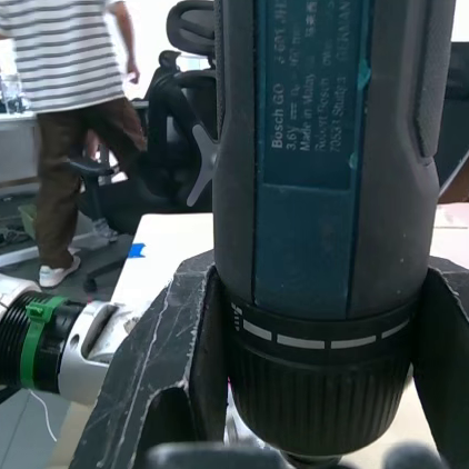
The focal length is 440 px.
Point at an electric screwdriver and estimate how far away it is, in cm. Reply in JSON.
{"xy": [333, 38], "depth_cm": 5.8}
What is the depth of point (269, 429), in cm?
8.1
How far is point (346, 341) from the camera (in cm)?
6.9
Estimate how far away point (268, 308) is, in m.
0.069
